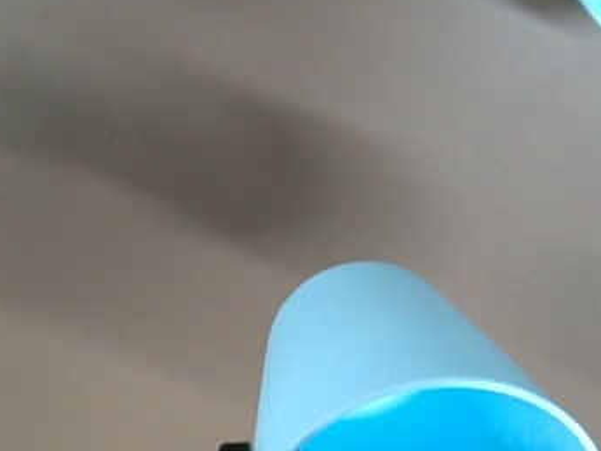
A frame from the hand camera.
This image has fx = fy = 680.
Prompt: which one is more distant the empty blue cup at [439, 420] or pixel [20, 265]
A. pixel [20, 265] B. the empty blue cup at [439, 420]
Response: A

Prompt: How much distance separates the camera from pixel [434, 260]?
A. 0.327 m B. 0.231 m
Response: A

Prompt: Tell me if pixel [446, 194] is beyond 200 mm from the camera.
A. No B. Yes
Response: B

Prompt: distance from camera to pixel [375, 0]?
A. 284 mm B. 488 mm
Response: A

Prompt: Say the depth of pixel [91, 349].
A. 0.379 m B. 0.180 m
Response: A

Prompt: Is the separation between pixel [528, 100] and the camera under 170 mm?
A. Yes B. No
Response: B

